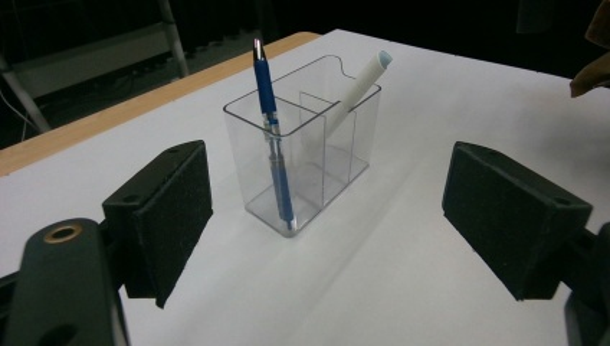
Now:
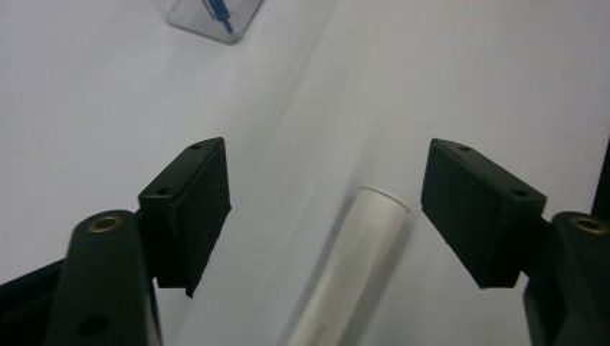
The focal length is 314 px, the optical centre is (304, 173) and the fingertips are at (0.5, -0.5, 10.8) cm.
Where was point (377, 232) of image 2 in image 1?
out of view
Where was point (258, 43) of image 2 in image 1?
[307, 242]
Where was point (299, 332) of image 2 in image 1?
out of view
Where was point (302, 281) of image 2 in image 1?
out of view
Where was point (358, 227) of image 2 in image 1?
out of view
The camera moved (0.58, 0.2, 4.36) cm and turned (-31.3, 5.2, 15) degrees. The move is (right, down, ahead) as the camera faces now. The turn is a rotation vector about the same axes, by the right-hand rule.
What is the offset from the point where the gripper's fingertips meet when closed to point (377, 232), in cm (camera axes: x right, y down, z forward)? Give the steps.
Match in image 1: out of view, so can't triangulate
Estimated depth ≈ 13.8 cm
Right of the camera = (x - centre x) · depth / focal length = (377 - 304) · 13.8 / 314 = 3.2 cm
Down from the camera = (y - centre y) · depth / focal length = (232 - 173) · 13.8 / 314 = 2.6 cm
Offset = (right, down, depth) - fingertips = (3.2, 2.6, 13.8) - (0.5, -0.5, 10.8) = (2.7, 3.1, 3.0) cm
Between the fingers? no
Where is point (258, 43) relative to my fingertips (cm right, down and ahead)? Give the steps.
Match in image 1: (307, 242)
Lens distortion: small
With the camera's turn undone = (307, 242) rotated by (31.3, -5.2, -15) degrees = (273, 68)
Parallax in y = 68 - 43 = 25 px
Pixels from centre = 68 - 173 = -105 px
Depth = (focal length · move down - pixels from centre · move ahead) / parallax = (314 · 0.2 - (-105) · 4.36) / 25 = (62.8 - (-457.8)) / 25 = 520.6 / 25 = 20.8 cm
Right of the camera = (x - centre x) · depth / focal length = (258 - 304) · 20.8 / 314 = -3.0 cm
Down from the camera = (y - centre y) · depth / focal length = (43 - 173) · 20.8 / 314 = -8.6 cm
Offset = (right, down, depth) - fingertips = (-3.0, -8.6, 20.8) - (0.5, -0.5, 10.8) = (-3.5, -8.1, 10.0) cm
Between the fingers? no
